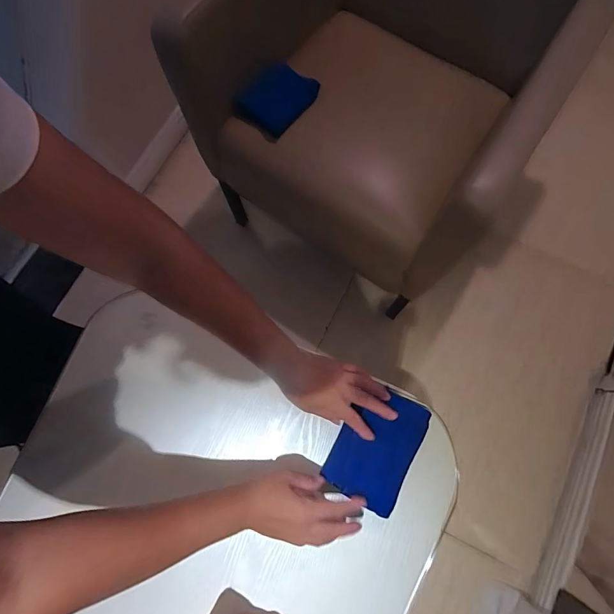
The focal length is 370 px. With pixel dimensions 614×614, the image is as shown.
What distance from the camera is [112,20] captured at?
3.366 feet

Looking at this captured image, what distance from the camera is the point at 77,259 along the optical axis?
0.330 m

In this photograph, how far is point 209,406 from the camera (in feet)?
1.766

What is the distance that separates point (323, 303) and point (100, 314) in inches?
27.14

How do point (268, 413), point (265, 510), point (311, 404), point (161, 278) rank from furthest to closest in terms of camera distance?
point (268, 413)
point (311, 404)
point (265, 510)
point (161, 278)

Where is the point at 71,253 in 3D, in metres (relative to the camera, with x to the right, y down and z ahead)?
(-0.206, -0.046, 0.325)

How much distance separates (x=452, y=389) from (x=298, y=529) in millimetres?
797

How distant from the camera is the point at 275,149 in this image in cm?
79.3

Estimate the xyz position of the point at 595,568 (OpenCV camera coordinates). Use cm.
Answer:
(64.3, 58.3, 80.0)

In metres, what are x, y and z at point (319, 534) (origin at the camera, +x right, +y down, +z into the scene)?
(0.014, 0.267, 0.426)

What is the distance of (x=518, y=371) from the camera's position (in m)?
1.193

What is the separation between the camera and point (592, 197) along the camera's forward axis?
1.272m

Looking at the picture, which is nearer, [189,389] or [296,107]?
[189,389]

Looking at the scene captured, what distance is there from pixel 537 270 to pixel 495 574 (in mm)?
911

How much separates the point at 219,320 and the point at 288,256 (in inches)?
31.68

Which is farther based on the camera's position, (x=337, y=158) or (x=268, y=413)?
(x=337, y=158)

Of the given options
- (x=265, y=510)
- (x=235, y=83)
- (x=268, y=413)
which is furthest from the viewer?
(x=235, y=83)

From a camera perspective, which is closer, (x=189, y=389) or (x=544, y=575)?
(x=189, y=389)

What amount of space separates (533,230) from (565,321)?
318mm

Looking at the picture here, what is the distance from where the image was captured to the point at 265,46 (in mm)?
806

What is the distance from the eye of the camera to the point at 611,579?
75.1 centimetres

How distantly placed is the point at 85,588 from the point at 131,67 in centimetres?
123.6

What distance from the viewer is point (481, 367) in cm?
117.7
